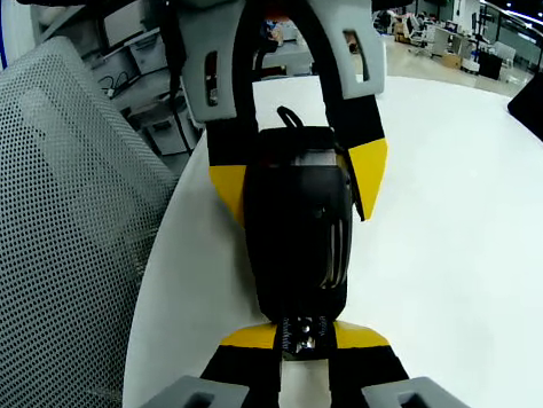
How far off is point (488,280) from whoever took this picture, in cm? It's 11.2cm away.
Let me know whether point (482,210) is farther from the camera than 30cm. No
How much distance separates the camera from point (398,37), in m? Depth: 3.478m.
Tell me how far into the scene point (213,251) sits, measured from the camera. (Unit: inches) That's 6.6in.
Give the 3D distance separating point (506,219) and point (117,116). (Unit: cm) About 36.7cm apart.
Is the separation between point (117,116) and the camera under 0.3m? Yes
